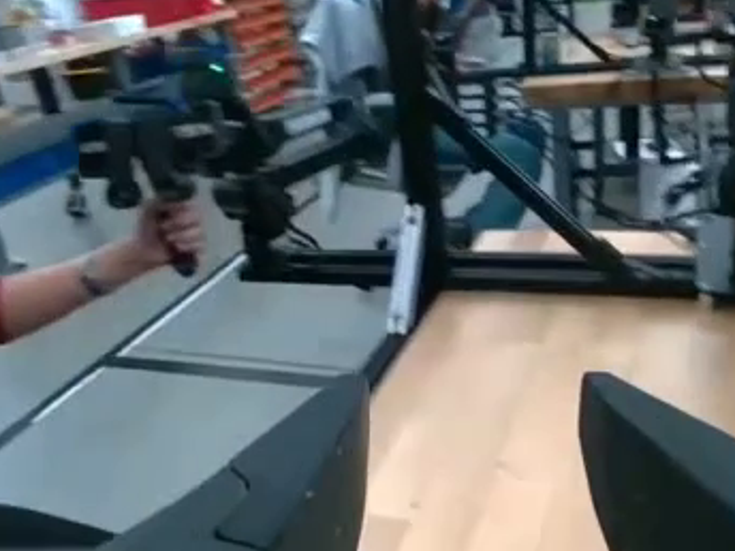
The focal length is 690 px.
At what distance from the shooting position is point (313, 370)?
2344 millimetres

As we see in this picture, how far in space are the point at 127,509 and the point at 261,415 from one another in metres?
0.459

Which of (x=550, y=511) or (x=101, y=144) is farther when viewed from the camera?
(x=101, y=144)

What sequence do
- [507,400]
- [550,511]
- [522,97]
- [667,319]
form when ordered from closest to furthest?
[550,511] → [507,400] → [667,319] → [522,97]

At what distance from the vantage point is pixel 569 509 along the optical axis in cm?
48.1

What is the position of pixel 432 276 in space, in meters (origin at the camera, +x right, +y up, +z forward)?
(0.080, -0.002, 0.831)

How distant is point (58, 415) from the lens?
7.615 ft

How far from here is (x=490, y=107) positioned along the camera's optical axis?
2163 millimetres

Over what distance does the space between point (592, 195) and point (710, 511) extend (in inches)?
119.21

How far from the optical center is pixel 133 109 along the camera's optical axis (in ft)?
2.377

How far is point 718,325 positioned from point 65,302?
730 millimetres

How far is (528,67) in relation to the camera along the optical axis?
205.2 cm

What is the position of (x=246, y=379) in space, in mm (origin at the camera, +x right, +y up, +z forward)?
(-397, -346, 2335)

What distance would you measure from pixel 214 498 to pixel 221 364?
2469 millimetres

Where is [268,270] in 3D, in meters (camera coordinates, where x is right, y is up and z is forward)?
(-0.130, 0.007, 0.935)

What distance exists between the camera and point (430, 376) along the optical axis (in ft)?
2.198

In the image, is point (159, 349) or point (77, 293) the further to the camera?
point (159, 349)

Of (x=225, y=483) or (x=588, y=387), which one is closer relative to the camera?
(x=225, y=483)

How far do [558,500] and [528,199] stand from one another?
35.5cm

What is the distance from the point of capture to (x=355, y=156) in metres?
1.027

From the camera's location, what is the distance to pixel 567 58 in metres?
2.114

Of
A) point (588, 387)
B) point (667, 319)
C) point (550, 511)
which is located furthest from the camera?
point (667, 319)

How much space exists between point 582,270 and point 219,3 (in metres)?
4.521
